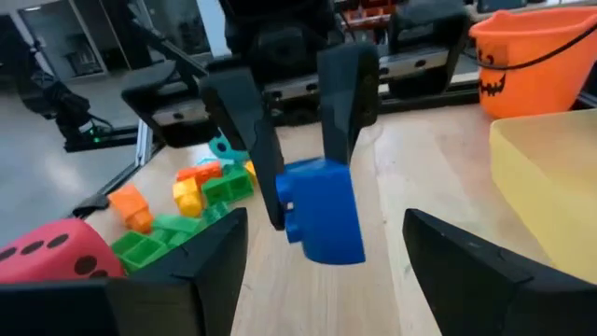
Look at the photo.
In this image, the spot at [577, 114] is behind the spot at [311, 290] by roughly 5 centimeters.
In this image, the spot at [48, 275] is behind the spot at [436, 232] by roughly 15 centimeters.
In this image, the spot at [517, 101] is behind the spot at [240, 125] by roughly 27 centimeters.
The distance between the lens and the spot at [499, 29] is 45 centimeters.
